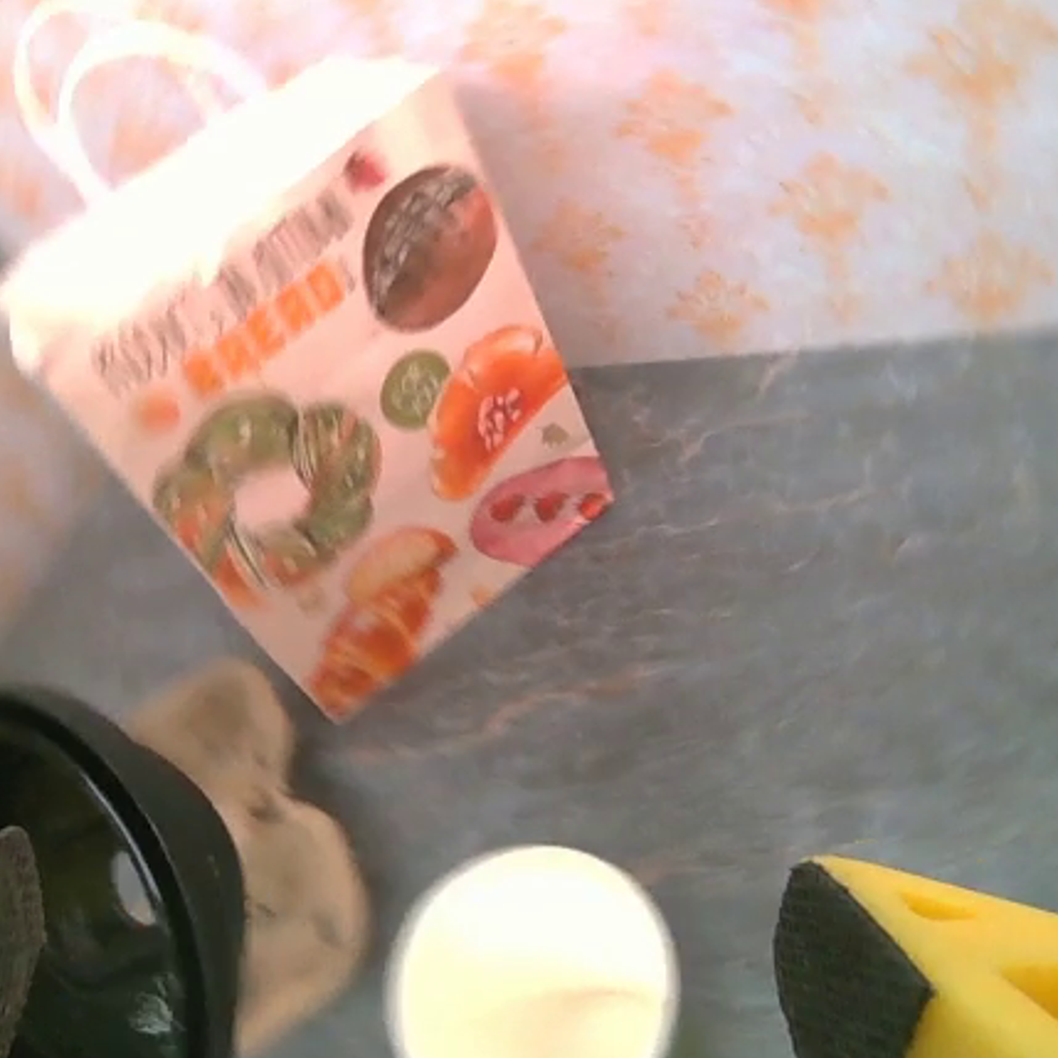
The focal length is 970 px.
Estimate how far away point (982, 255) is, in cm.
50.1
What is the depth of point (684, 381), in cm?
61.2
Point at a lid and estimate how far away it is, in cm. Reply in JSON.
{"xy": [90, 943], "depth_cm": 18.7}
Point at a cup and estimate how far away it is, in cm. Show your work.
Pixel: (533, 992)
Endpoints: (388, 992), (676, 992)
Apparent size = 676 - 388 = 288 px
Real size ≈ 9.1 cm
Distance from the camera = focal length · real size / apparent size = 970 · 9.1 / 288 = 30.6 cm
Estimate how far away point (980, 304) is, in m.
0.521
